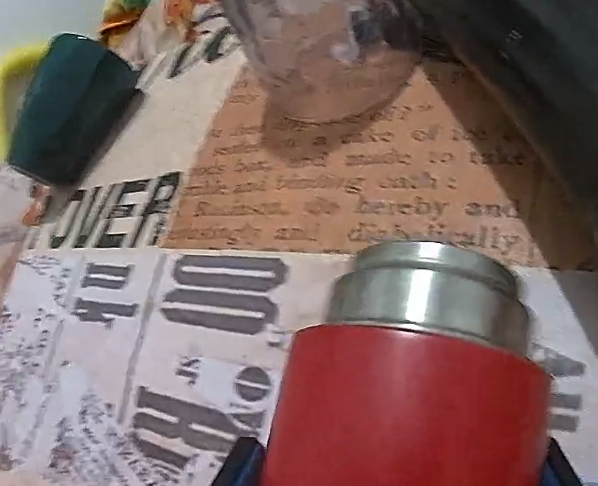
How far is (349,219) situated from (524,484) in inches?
4.43

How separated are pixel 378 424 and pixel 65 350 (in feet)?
0.654

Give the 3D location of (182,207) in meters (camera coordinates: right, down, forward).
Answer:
(-0.054, -0.018, 0.223)

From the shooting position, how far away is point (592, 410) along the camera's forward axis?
0.106 m

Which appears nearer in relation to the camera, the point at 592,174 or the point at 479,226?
the point at 592,174

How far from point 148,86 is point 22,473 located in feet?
0.826

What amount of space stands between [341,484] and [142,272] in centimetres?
16.3

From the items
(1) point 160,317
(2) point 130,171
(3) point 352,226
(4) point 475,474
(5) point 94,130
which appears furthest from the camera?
(5) point 94,130

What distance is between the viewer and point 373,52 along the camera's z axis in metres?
0.188

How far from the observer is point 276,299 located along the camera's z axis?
172mm

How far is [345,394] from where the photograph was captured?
8.5 cm

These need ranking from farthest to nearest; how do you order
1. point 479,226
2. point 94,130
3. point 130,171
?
1. point 94,130
2. point 130,171
3. point 479,226

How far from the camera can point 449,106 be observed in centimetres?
17.8

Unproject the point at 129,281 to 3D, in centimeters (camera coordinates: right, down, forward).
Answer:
(-8.0, 1.5, 22.0)

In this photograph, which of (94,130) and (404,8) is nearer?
(404,8)

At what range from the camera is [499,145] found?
15.9 centimetres

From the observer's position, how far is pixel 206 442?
159 mm

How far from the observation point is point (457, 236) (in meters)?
0.150

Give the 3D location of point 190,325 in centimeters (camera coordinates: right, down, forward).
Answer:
(-4.3, 3.1, 18.6)

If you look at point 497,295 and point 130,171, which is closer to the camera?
point 497,295

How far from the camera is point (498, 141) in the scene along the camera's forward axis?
160 millimetres

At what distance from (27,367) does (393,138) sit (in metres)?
0.226

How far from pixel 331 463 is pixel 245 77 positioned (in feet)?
0.715
